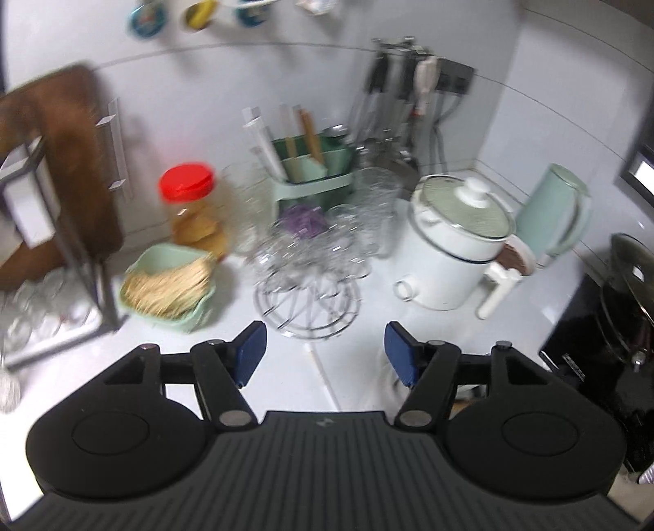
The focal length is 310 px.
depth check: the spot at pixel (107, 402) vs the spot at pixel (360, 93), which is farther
the spot at pixel (360, 93)

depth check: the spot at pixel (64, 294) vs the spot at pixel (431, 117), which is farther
the spot at pixel (431, 117)

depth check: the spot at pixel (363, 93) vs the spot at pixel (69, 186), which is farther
the spot at pixel (363, 93)

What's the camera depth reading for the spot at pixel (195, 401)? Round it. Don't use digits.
thirty-four centimetres

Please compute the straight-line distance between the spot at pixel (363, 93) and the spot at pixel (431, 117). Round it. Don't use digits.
twenty-seven centimetres

